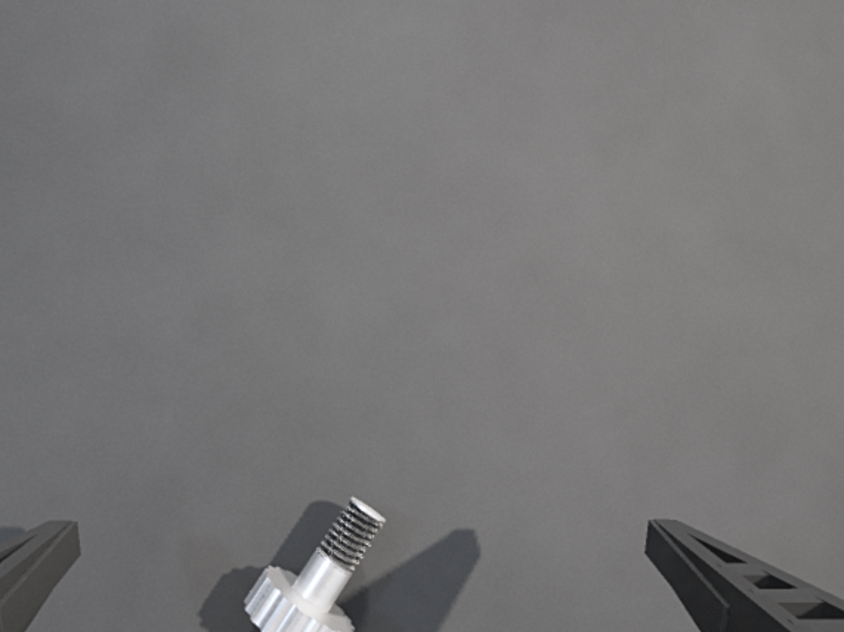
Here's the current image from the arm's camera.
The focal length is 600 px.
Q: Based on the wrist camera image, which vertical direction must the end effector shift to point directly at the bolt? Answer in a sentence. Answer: In image space, the end effector points at the bolt after moving down.
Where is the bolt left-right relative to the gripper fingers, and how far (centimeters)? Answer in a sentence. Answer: Seen from the wrist camera, the bolt is offset from the fingertips by 1.1 centimetres to the left.
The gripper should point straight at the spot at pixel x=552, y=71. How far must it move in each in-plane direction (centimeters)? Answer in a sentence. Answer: For the TCP to aim directly at the spot at pixel x=552, y=71, the required in-plane correction is 5.2 centimetres to the right and 9.8 centimetres up.
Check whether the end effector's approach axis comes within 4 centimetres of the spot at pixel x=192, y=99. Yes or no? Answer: no
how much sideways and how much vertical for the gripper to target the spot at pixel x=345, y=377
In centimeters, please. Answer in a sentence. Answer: You point straight at the spot at pixel x=345, y=377 after moving 0.5 centimetres to the left and 2.0 centimetres up.
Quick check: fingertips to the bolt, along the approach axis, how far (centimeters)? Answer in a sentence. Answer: The forward distance from the fingertips along the gripper's axis to the bolt is 1.0 centimetres.
